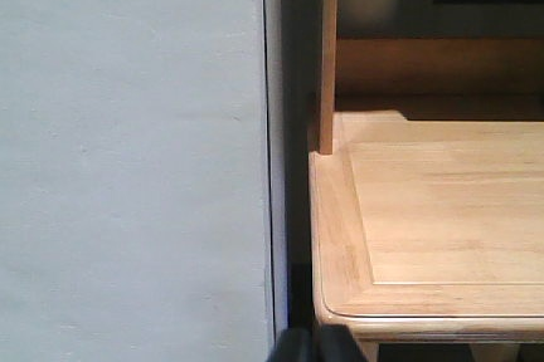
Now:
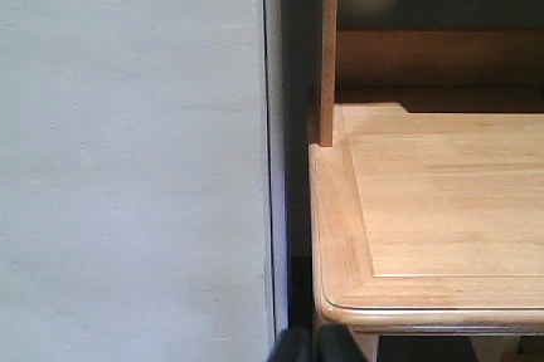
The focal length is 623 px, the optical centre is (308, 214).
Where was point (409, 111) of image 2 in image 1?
[409, 119]
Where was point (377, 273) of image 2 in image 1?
[376, 281]
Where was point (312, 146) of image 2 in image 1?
[313, 154]
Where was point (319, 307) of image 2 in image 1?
[319, 314]
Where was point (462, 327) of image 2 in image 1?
[462, 335]
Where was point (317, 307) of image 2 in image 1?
[317, 314]
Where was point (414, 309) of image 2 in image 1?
[414, 317]
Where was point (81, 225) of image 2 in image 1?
[81, 233]
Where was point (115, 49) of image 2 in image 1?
[116, 58]
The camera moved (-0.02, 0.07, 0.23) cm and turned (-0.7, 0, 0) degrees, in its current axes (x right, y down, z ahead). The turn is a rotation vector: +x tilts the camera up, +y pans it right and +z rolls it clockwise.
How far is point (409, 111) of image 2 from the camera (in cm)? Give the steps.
Same point in image 1: (409, 119)
Lens distortion: small
With the camera's turn undone = (409, 119) rotated by (0.7, 0, 0) degrees = (409, 111)
Disparity in x = 409 - 409 = 0 px, too small to triangulate
Depth: about 81.6 cm
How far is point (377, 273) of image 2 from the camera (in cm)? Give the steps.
Same point in image 1: (376, 281)
Lens distortion: small
With the camera's turn undone = (376, 281) rotated by (0.7, 0, 0) degrees = (376, 273)
Disparity in x = 376 - 377 = -1 px, too small to triangulate
Depth: about 49.6 cm
